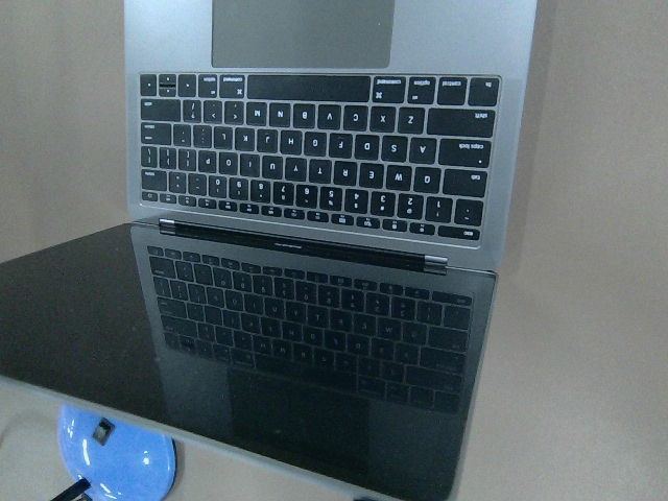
Let me know the depth of the spot at [88, 25]. Answer: Around 404 mm.
From the camera's point of view, is the spot at [331, 366] more than 110 mm away? Answer: yes
Need depth of the spot at [627, 222] from the camera. Answer: Maybe 286 mm.
distance from camera to the spot at [598, 205]? Answer: About 290 mm from the camera.
